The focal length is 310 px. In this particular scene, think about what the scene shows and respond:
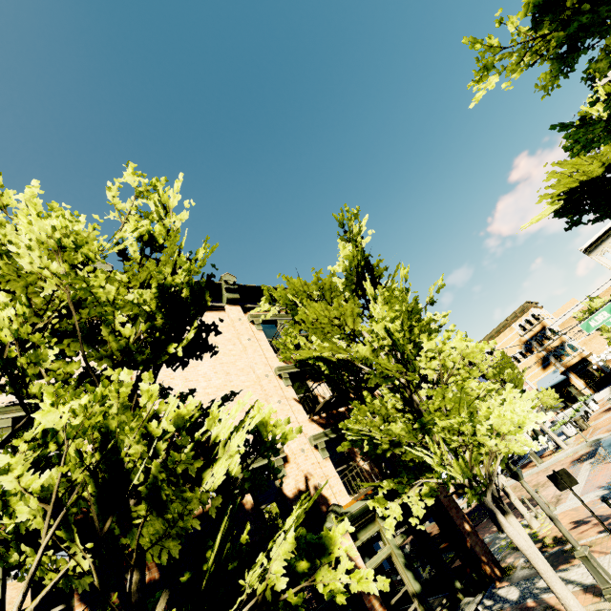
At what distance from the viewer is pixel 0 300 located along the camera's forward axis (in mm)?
3779

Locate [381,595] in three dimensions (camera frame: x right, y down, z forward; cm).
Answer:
(322, 1230, 1297)

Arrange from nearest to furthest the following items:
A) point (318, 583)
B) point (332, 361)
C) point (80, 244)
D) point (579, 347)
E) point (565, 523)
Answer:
point (318, 583)
point (80, 244)
point (332, 361)
point (565, 523)
point (579, 347)

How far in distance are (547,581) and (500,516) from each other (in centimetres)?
130

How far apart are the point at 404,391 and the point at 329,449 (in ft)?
28.5

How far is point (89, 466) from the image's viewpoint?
9.86 feet

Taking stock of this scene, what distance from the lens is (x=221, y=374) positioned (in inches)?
438

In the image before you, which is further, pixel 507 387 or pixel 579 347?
pixel 579 347

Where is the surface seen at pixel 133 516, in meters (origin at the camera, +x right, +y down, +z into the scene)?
(-1.77, 2.18, 3.15)

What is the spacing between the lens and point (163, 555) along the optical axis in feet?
10.1

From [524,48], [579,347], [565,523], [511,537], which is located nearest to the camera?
[524,48]

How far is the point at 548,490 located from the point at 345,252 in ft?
56.8

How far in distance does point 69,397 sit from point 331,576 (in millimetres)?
3205

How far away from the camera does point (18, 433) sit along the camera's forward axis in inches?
285

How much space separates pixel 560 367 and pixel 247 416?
44681 millimetres

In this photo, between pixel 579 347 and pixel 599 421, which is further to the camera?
pixel 579 347

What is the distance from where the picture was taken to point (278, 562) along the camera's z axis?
317 centimetres

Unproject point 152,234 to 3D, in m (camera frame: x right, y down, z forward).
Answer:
(-3.15, -1.46, 6.28)

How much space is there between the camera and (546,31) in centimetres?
604

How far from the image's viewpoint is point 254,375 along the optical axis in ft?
38.8

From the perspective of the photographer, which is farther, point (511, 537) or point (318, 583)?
point (511, 537)

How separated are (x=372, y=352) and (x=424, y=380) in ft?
24.4

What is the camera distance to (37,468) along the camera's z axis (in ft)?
11.7
